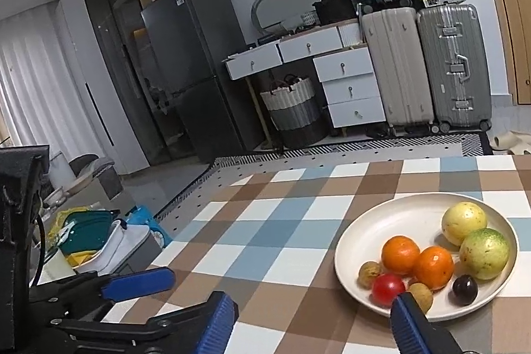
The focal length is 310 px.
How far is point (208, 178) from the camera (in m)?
2.139
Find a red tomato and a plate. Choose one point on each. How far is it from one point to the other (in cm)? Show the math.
Red tomato: pixel (389, 285), depth ≈ 27.0 cm
Plate: pixel (414, 216), depth ≈ 37.6 cm
Gap in the image plane ≈ 8.7 cm
Depth gap = 37.6 - 27.0 = 10.6 cm
Total distance = √(gap in the image plane² + depth gap²) = √(8.7² + 10.6²) = 13.7 cm
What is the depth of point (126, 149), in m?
2.800
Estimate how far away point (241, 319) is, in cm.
32.9
